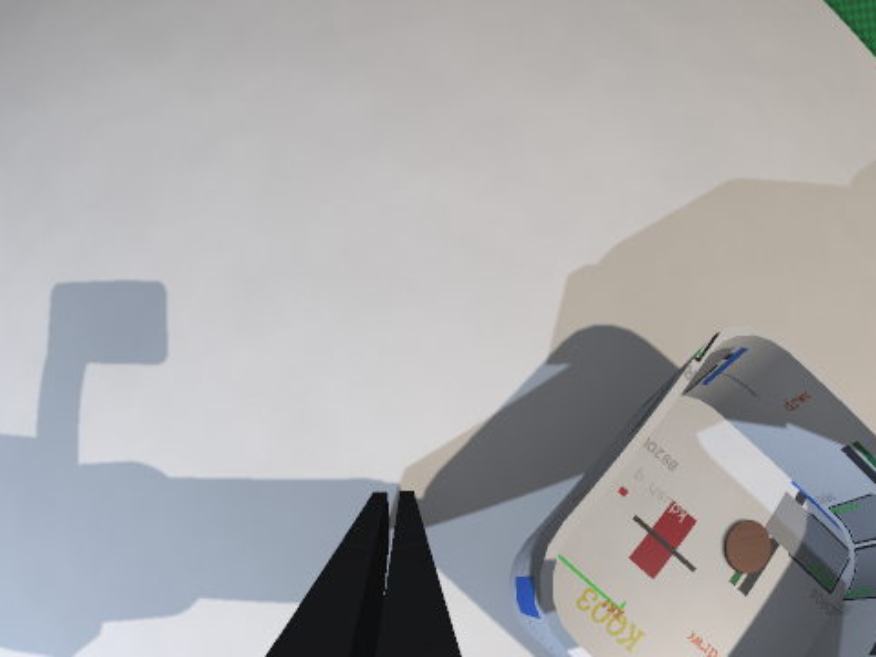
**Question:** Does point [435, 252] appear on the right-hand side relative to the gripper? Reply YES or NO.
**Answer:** YES

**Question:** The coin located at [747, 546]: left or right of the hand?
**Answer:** Right, as far as I can tell.

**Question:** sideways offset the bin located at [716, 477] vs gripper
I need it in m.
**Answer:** That's 0.11 m to the right.

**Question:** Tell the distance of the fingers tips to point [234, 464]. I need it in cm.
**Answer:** Distance is 6 cm.

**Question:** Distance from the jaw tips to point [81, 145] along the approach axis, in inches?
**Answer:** 3 in along the approach axis.

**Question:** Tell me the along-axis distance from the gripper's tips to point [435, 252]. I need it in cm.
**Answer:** Around 5 cm to go.

